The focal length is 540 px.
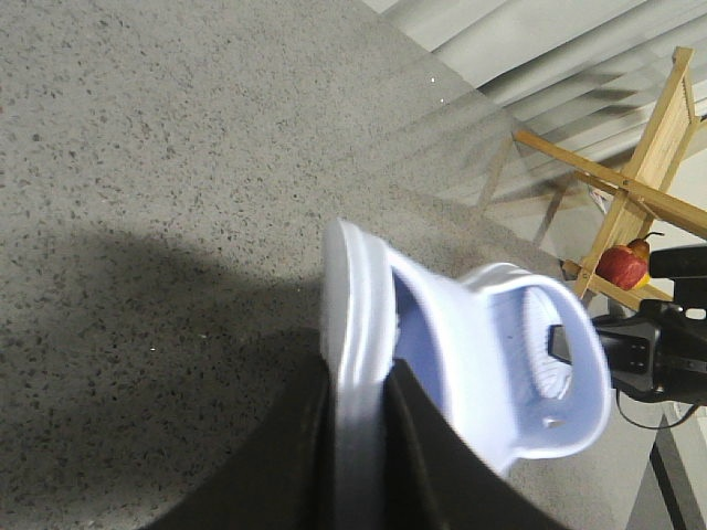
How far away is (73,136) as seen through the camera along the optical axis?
22.9 centimetres

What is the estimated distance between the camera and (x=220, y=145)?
0.998ft

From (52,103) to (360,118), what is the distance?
276 millimetres

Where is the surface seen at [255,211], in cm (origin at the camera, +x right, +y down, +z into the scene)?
(-5.6, -1.8, 31.1)

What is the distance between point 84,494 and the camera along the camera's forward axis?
0.187 meters

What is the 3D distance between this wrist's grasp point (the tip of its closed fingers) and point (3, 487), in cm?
12.7

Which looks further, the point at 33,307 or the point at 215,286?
the point at 215,286

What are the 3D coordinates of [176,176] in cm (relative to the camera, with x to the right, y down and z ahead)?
(-8.8, -3.3, 27.0)

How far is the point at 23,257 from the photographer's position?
0.197 meters

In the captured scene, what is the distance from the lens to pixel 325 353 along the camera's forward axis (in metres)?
0.106

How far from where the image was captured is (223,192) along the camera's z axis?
0.293 metres

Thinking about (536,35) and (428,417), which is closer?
(428,417)

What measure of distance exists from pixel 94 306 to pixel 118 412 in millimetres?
41

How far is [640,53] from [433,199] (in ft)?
1.872

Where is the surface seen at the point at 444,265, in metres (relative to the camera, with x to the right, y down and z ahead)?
(0.085, 0.021, 0.511)

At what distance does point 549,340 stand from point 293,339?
164 millimetres

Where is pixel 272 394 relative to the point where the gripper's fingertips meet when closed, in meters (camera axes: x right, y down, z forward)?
(-0.041, 0.043, 0.157)

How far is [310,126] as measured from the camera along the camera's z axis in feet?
1.287

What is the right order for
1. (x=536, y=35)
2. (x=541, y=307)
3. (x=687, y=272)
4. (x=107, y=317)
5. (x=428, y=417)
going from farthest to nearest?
(x=536, y=35) → (x=687, y=272) → (x=541, y=307) → (x=107, y=317) → (x=428, y=417)

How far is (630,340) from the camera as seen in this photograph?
38.6 cm

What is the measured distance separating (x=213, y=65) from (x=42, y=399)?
0.687 ft

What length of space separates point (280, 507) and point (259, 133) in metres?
0.295

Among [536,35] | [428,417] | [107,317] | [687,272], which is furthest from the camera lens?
[536,35]

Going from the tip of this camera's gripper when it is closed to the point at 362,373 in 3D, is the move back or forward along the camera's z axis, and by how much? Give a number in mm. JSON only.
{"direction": "back", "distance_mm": 18}

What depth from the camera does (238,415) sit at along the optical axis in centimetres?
25.2

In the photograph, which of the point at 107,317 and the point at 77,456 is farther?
the point at 107,317

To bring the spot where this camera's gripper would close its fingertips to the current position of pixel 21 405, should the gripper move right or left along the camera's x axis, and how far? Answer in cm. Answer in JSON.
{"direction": "left", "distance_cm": 10.9}
